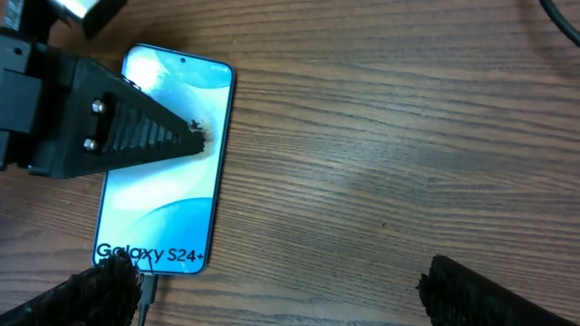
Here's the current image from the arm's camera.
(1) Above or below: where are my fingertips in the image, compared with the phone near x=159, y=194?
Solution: Below.
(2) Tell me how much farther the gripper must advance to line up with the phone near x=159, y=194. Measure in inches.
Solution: 4.5 inches.
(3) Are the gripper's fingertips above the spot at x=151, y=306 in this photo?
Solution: Yes.
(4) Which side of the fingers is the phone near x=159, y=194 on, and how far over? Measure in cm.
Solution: 9.4 centimetres to the left.
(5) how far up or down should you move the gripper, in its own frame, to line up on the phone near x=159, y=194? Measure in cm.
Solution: 4.0 centimetres down.
